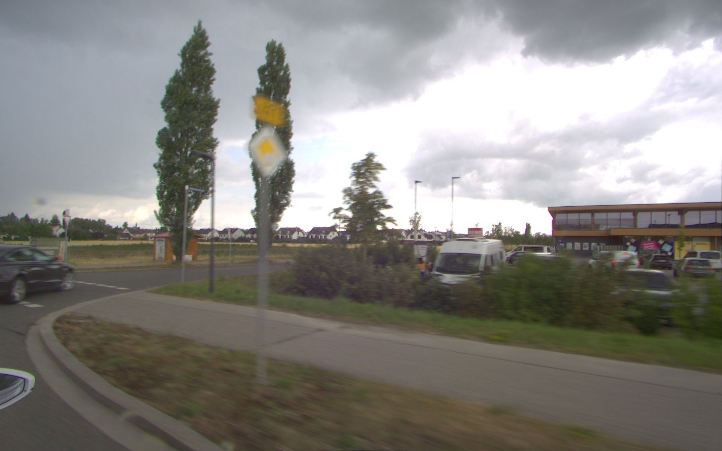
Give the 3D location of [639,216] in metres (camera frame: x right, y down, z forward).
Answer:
(44.27, -2.49, 58.77)

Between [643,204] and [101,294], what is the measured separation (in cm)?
6838

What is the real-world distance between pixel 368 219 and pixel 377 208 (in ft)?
1.69

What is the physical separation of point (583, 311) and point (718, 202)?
62784 mm

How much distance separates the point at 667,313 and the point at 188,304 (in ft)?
40.5

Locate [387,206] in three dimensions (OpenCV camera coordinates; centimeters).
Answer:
(95, -93, 1369)

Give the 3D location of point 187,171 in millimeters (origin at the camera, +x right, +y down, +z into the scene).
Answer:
(-10782, -3656, 22889)

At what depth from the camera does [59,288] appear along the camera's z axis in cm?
1130

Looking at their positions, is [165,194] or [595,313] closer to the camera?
[595,313]

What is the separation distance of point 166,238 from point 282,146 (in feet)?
96.2

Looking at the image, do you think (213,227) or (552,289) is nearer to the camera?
(552,289)

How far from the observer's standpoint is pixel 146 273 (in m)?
18.6

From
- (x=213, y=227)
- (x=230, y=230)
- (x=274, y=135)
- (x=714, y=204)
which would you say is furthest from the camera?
(x=714, y=204)

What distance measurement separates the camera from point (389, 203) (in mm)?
13530

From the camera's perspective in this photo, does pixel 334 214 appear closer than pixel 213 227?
No

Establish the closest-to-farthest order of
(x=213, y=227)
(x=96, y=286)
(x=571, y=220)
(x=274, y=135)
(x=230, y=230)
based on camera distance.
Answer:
(x=274, y=135) → (x=213, y=227) → (x=96, y=286) → (x=230, y=230) → (x=571, y=220)

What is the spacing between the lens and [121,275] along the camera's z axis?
1694cm

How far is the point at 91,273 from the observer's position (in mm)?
18104

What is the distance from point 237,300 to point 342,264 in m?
3.36

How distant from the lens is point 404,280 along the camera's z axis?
11740mm

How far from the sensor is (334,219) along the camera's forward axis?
45.9ft

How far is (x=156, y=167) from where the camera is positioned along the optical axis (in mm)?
23192

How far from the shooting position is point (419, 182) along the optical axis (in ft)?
90.8
